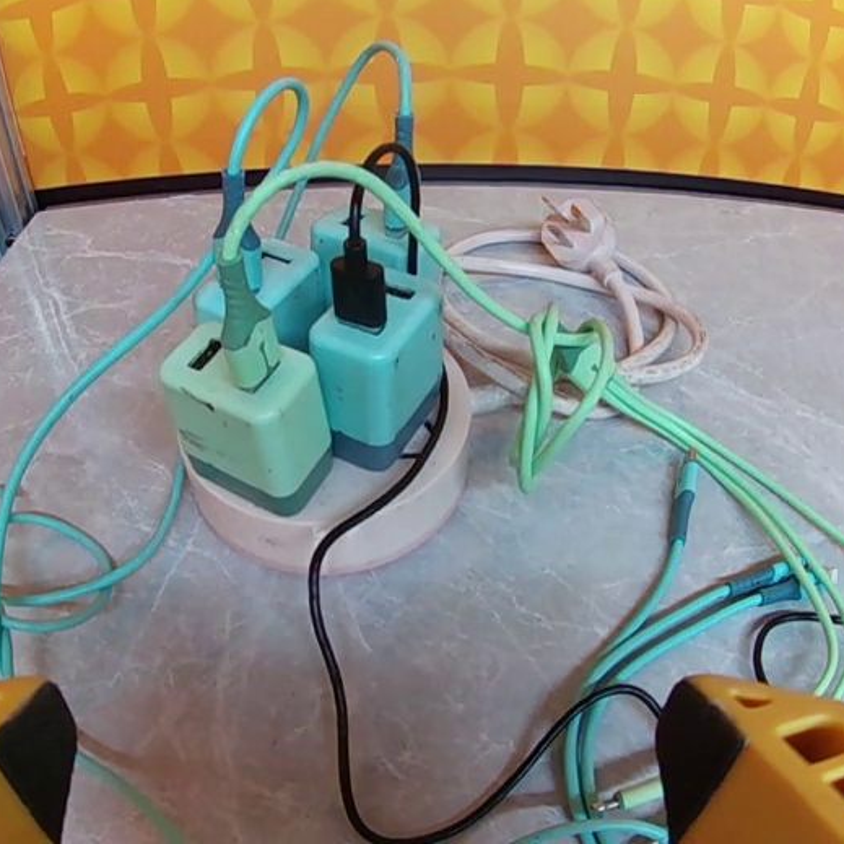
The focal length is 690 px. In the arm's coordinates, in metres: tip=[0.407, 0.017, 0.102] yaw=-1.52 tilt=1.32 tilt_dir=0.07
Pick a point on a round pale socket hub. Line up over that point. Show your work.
Round pale socket hub: pixel (399, 526)
Where the gripper would land: (383, 821)
Offset right in the image ≈ 0.007 m
Offset up in the image ≈ 0.089 m
Image right, in the arm's axes = (cos(yaw), sin(yaw)) = (cos(-1.52), sin(-1.52)) = (0.051, -0.999)
Image up, in the arm's axes = (-sin(yaw), cos(yaw)) = (0.999, 0.051)
Move = offset right · image right + offset up · image up = 0.007 · (0.051, -0.999) + 0.089 · (0.999, 0.051) = (0.089, -0.002) m
Target = tip + move = (0.407, 0.017) + (0.089, -0.002) = (0.496, 0.015) m
Length of the move = √(0.089² + (-0.002)²) = 0.089 m
Lined up before moving (within 0.02 m)? 0.089 ≥ 0.02, so no
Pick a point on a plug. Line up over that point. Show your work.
Plug: pixel (581, 256)
Where the gripper would land: (383, 821)
Offset right in the image ≈ 0.100 m
Offset up in the image ≈ 0.230 m
Image right, in the arm's axes = (cos(yaw), sin(yaw)) = (cos(-1.52), sin(-1.52)) = (0.051, -0.999)
Image up, in the arm's axes = (-sin(yaw), cos(yaw)) = (0.999, 0.051)
Move = offset right · image right + offset up · image up = 0.100 · (0.051, -0.999) + 0.230 · (0.999, 0.051) = (0.235, -0.088) m
Target = tip + move = (0.407, 0.017) + (0.235, -0.088) = (0.642, -0.071) m
Length of the move = √(0.235² + (-0.088)²) = 0.251 m
Lined up before moving (within 0.02 m)? 0.251 ≥ 0.02, so no
